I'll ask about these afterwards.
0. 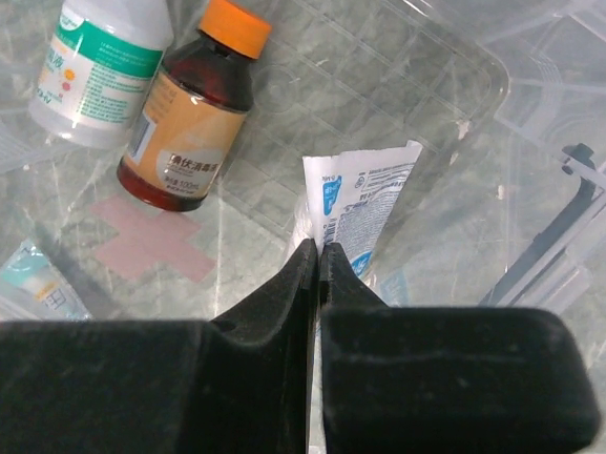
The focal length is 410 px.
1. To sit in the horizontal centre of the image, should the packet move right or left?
right
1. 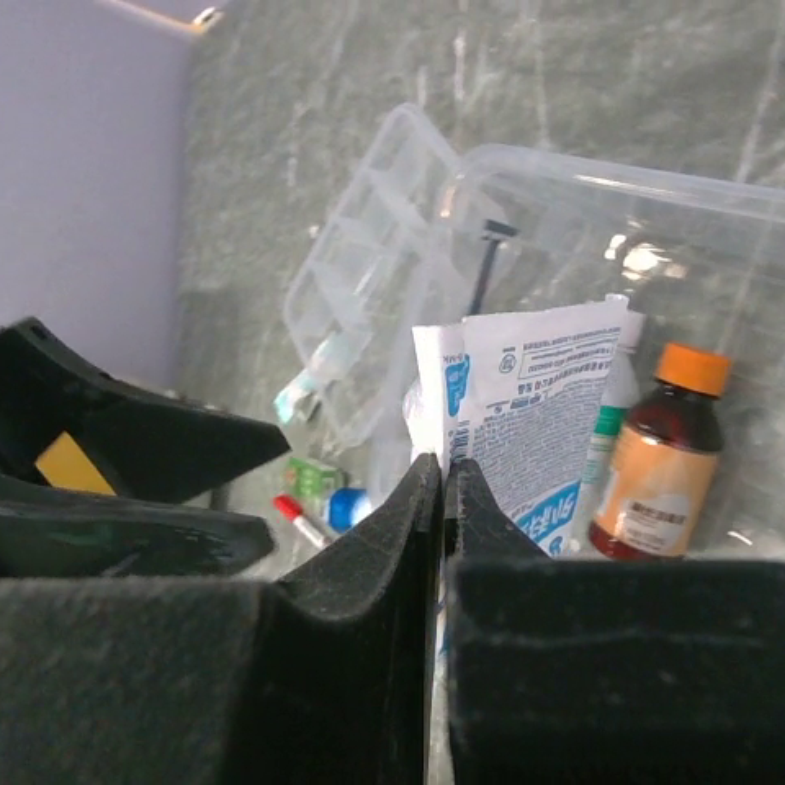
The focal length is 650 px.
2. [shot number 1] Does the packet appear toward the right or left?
right
